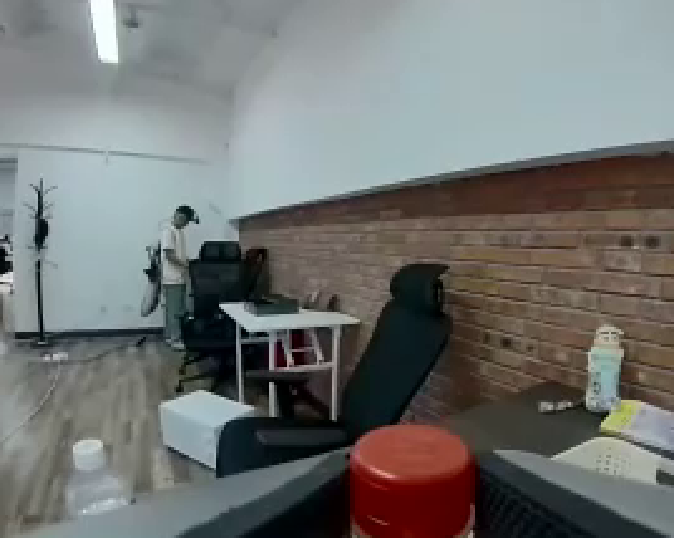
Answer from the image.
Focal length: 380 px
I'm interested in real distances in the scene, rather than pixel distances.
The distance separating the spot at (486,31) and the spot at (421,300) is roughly 0.963 meters.
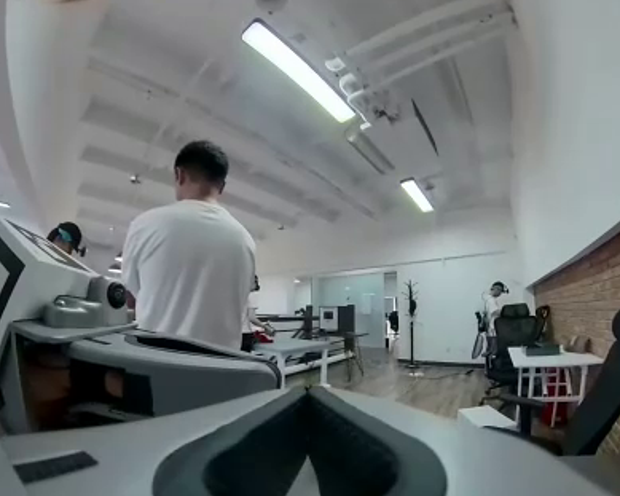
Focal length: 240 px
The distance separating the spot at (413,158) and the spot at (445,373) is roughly 3.477 meters.
